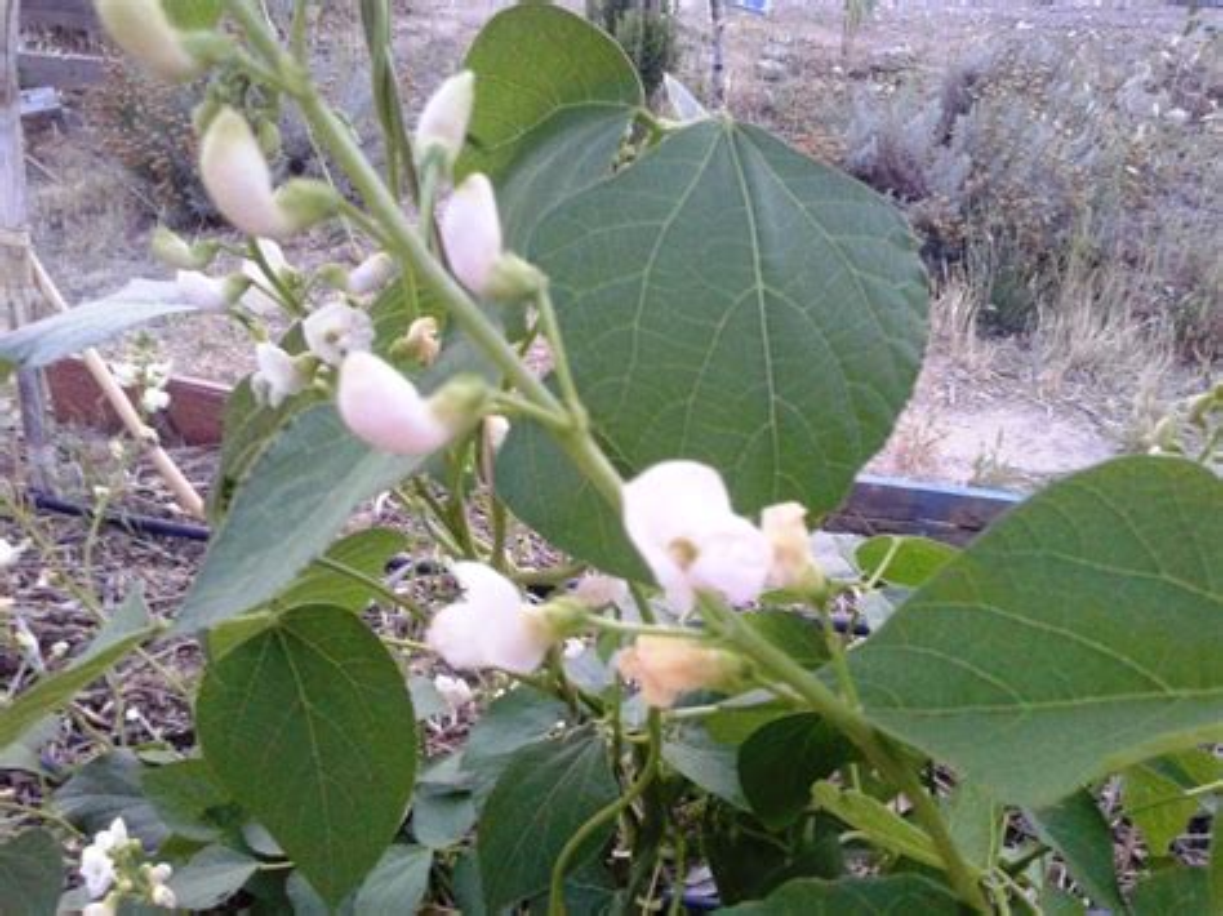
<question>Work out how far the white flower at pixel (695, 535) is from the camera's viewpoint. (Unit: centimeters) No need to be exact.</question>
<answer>Roughly 33cm.</answer>
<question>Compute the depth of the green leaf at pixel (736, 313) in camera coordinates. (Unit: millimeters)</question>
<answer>Roughly 393mm.</answer>
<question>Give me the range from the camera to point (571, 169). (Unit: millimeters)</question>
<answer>Roughly 446mm.</answer>
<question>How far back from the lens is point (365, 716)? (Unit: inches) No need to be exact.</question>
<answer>Roughly 18in.</answer>
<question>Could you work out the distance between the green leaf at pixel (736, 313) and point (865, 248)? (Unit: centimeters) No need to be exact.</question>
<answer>Roughly 3cm.</answer>
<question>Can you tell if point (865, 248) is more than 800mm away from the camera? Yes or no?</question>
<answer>No.</answer>
